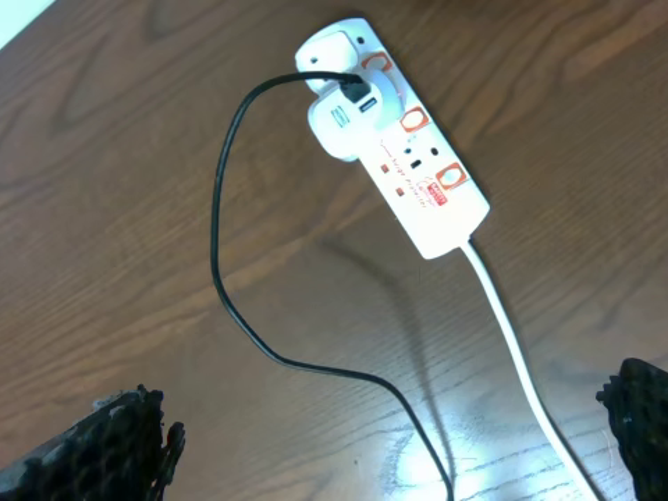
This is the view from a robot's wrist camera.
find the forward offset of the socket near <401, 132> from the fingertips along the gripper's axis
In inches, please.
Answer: 11.5 in
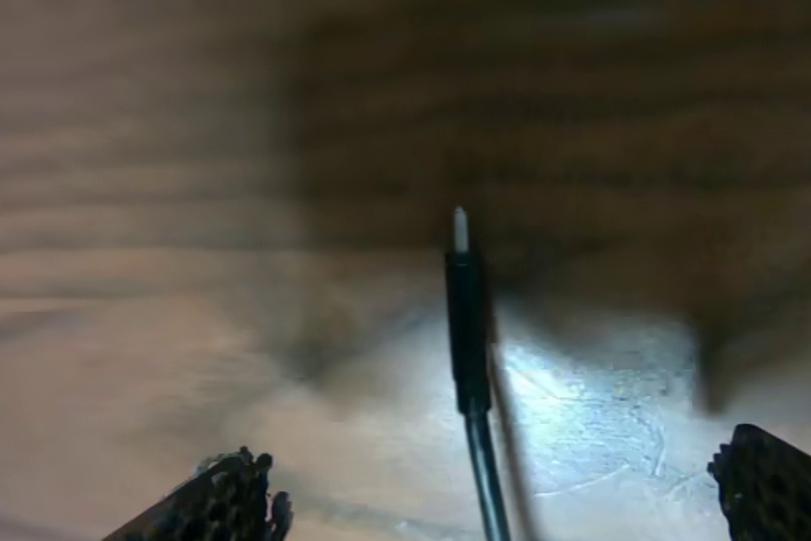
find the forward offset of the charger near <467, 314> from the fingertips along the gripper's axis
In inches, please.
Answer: 0.7 in
